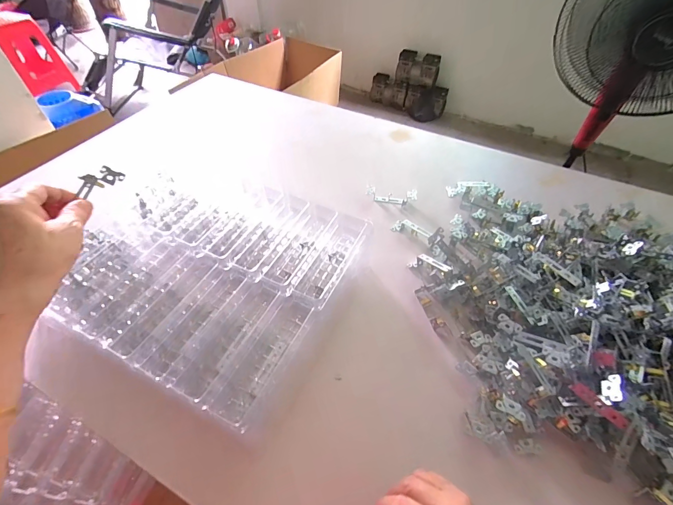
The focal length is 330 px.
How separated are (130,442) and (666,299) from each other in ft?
2.398

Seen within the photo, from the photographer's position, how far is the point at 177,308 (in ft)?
1.471

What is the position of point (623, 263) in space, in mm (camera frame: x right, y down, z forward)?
(498, 19, 575)

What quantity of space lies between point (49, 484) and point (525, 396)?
75.7 cm

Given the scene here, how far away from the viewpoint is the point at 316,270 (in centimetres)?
49.7

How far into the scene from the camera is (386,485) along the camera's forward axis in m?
0.415

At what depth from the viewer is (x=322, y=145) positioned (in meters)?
0.884

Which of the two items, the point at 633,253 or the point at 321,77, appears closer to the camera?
the point at 633,253

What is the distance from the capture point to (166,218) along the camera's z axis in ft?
1.870

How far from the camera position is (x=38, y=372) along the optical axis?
0.466 metres

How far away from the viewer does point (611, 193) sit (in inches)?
27.23

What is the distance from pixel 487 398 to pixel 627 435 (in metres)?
0.150

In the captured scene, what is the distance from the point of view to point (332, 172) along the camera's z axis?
774mm

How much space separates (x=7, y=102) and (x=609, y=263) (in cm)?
226.0

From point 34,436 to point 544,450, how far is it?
0.810 m

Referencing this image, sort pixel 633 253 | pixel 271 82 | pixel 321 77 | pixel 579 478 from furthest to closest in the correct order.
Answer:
1. pixel 271 82
2. pixel 321 77
3. pixel 633 253
4. pixel 579 478

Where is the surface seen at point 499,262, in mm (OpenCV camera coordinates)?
(281, 18, 570)

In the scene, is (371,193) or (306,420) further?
(371,193)

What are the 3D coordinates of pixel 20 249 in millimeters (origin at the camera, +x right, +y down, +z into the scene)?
(-270, -3, 283)

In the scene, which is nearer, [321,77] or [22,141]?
[22,141]

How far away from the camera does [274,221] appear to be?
582 mm

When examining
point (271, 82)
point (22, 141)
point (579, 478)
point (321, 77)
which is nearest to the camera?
point (579, 478)

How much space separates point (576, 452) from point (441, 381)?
0.564 feet
